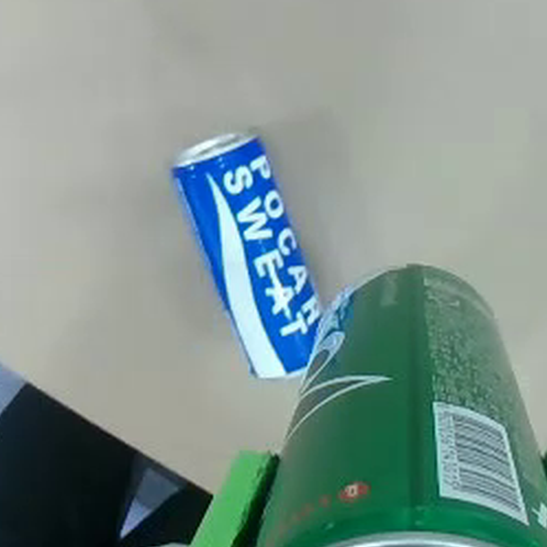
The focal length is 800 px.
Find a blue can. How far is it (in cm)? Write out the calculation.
Pixel: (225, 176)
Edges: (211, 273), (295, 240)
Size in pixels = sqrt((295 - 211)^2 + (273 - 240)^2) = 90 px
Actual size ≈ 4.8 cm
Distance from the camera = focal length * actual size / size in pixels = 800 * 4.8 / 90 = 42.7 cm
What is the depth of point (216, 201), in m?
0.401
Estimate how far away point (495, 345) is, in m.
0.174
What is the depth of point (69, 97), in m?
0.439
